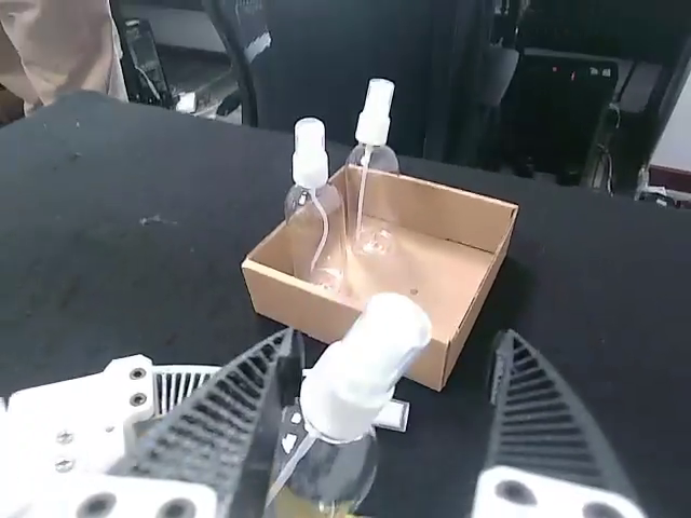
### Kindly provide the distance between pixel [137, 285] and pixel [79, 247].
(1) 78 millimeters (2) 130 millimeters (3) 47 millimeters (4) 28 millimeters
1

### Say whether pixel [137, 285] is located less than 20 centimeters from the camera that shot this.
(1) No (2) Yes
1

